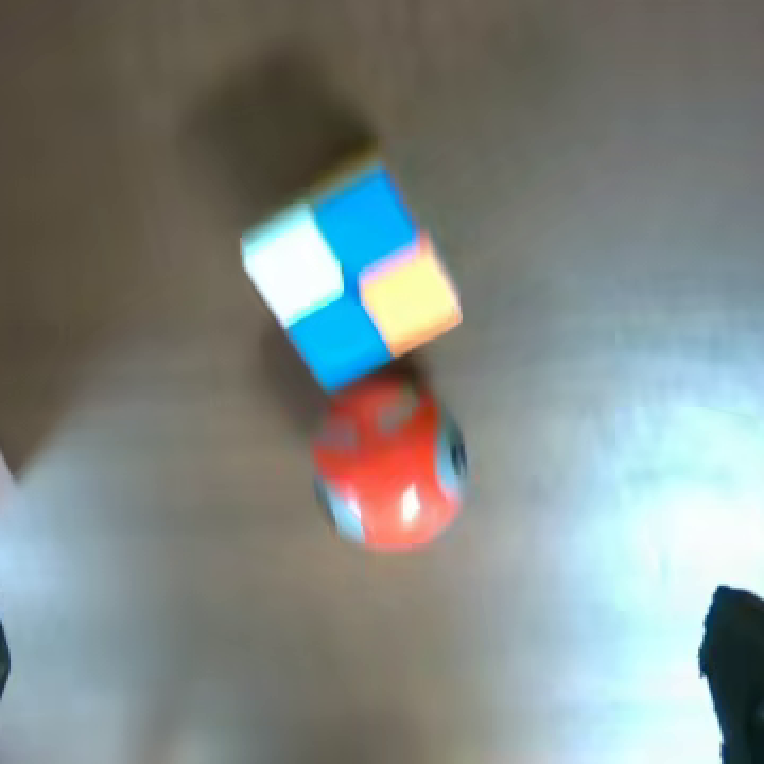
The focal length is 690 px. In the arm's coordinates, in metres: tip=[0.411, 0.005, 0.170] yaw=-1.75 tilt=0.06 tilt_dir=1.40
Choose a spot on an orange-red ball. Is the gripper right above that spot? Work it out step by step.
Orange-red ball: at (387, 467)
Spot straight below the gripper: (364, 320)
Gap right in the image ~ 0.009 m
Gap up in the image ~ -0.052 m
Image right, in the arm's axes = (cos(yaw), sin(yaw)) = (cos(-1.75), sin(-1.75)) = (-0.178, -0.984)
Image up, in the arm's axes = (-sin(yaw), cos(yaw)) = (0.984, -0.178)
Move = gap right * image right + gap up * image up = 0.009 * (-0.178, -0.984) + (-0.052) * (0.984, -0.178) = (-0.053, 0.000) m
Goal = tip + move = (0.411, 0.005) + (-0.053, 0.000) = (0.358, 0.005) m
Length of the move = sqrt((-0.053)**2 + 0.000**2) = 0.053 m
Lined up (within 0.02 m)? 0.053 >= 0.02, so no
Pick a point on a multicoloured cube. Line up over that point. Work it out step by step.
Multicoloured cube: at (349, 272)
Spot straight below the gripper: (364, 320)
Gap right in the image ~ -0.005 m
Gap up in the image ~ 0.014 m
Image right, in the arm's axes = (cos(yaw), sin(yaw)) = (cos(-1.75), sin(-1.75)) = (-0.178, -0.984)
Image up, in the arm's axes = (-sin(yaw), cos(yaw)) = (0.984, -0.178)
Move = gap right * image right + gap up * image up = -0.005 * (-0.178, -0.984) + 0.014 * (0.984, -0.178) = (0.015, 0.002) m
Goal = tip + move = (0.411, 0.005) + (0.015, 0.002) = (0.426, 0.007) m
Length of the move = sqrt(0.015**2 + 0.002**2) = 0.015 m
Already lined up (within 0.02 m)? 0.015 < 0.02, so yes
